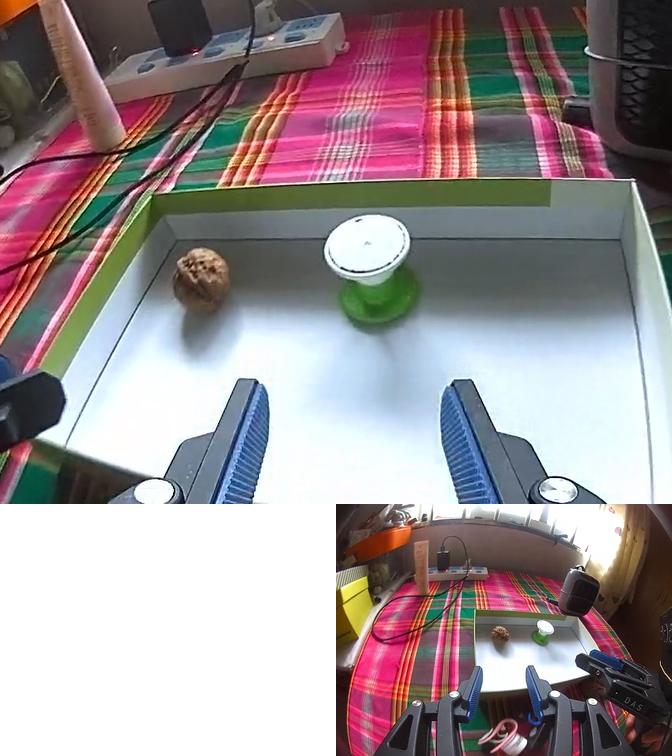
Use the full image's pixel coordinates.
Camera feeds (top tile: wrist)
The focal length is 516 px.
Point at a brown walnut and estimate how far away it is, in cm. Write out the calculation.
Pixel: (201, 275)
Endpoints: (194, 311), (209, 248)
Span in pixels = √((209 − 194)² + (311 − 248)²) = 65 px
Real span ≈ 3.0 cm
Distance from the camera = focal length × real span / span in pixels = 516 × 3.0 / 65 = 23.8 cm
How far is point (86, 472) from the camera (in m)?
0.17
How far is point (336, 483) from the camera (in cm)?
17.1
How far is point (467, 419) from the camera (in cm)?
10.2
